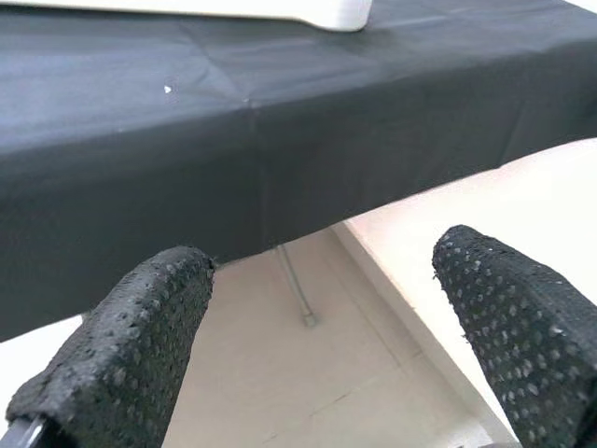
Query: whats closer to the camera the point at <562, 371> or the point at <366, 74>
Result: the point at <562, 371>
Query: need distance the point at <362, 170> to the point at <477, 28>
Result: 8.3 in
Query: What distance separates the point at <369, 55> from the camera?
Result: 12.3 in
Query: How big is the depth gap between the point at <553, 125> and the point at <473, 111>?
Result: 2.5 in
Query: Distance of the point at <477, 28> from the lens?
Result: 15.0 in
